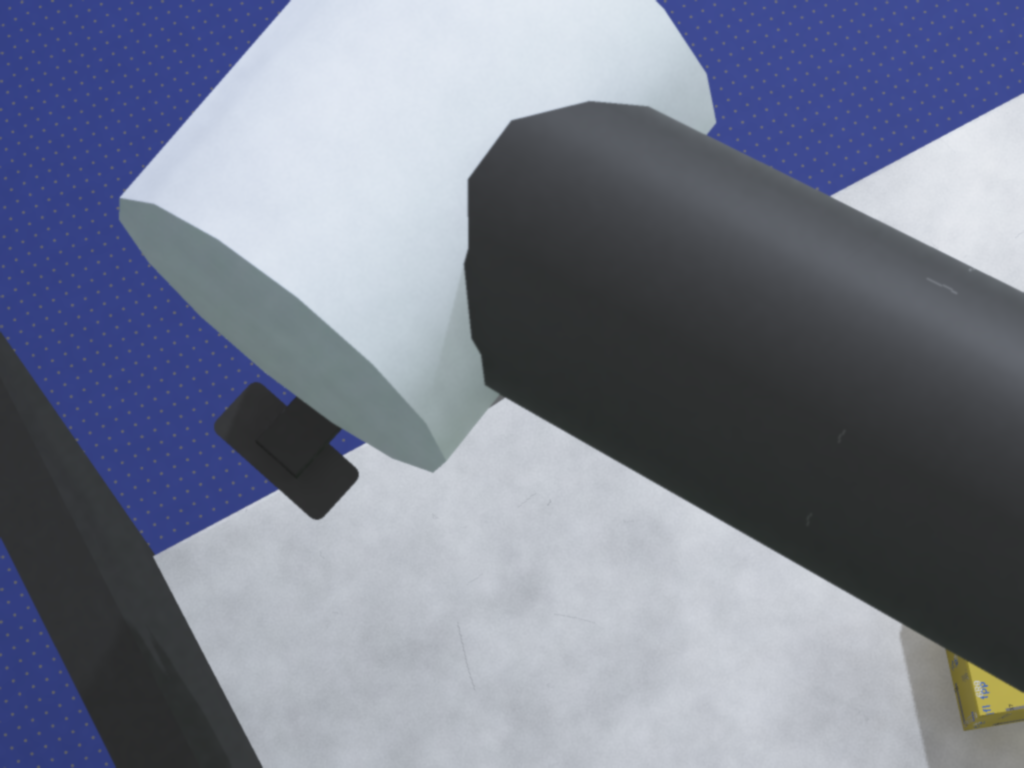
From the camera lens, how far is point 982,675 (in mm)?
1011

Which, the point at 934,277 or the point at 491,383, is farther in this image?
the point at 491,383

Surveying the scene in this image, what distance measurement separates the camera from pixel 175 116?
1.81 m

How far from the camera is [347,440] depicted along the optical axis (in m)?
1.73

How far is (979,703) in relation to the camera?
1.01 metres

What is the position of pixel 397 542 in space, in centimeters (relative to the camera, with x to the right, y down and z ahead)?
(-5.3, 7.3, 107.1)

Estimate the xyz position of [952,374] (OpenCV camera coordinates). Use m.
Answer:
(0.090, -0.002, 0.474)

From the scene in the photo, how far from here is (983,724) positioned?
3.379 feet

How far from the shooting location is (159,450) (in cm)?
172.5

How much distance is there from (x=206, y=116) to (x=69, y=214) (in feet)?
4.19

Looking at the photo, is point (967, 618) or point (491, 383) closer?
point (967, 618)

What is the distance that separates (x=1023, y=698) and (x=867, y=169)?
838 millimetres

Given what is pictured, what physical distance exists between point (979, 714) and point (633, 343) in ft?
1.83

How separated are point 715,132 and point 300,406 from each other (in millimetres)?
1136

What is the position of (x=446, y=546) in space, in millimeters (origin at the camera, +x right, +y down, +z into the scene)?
(-30, 75, 1070)

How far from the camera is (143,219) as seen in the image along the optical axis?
541mm

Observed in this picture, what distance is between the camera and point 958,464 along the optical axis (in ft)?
1.54

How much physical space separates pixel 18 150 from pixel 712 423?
1388 mm

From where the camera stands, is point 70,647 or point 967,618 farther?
point 70,647

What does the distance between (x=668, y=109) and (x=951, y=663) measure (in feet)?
1.84

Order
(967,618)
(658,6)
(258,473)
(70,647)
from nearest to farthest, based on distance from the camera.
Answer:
(967,618)
(658,6)
(70,647)
(258,473)

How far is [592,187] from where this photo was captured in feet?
1.67

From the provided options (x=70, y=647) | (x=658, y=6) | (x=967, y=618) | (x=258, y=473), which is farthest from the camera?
(x=258, y=473)
